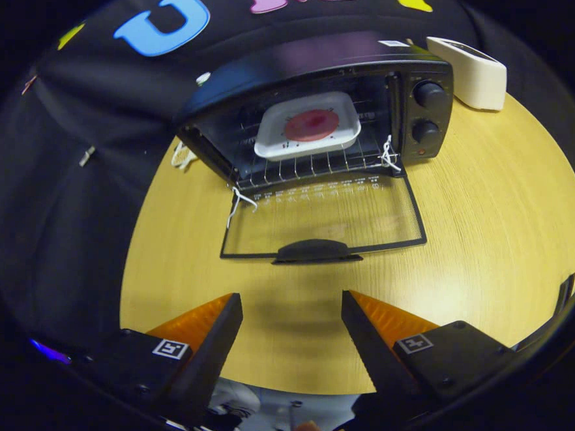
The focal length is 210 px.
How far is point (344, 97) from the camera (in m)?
0.302
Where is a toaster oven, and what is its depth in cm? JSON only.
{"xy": [319, 110], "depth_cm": 31.3}
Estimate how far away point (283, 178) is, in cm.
30.9
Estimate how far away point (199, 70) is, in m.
0.530
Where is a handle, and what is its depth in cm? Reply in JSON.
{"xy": [317, 251], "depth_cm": 26.6}
